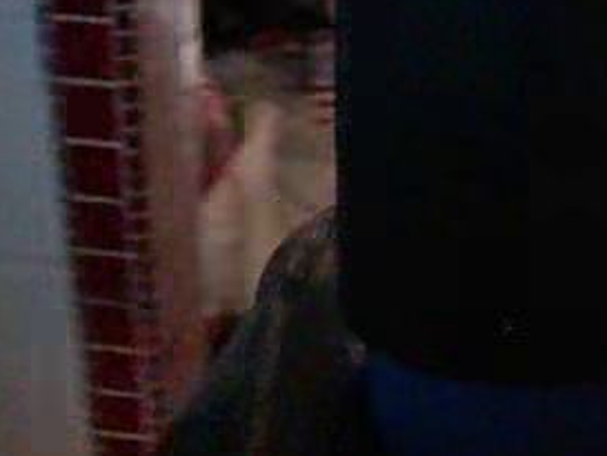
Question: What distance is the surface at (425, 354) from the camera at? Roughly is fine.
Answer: Approximately 6 cm.

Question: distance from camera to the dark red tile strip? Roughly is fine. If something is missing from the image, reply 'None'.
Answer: Approximately 70 cm.

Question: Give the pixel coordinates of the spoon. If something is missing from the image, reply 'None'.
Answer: None

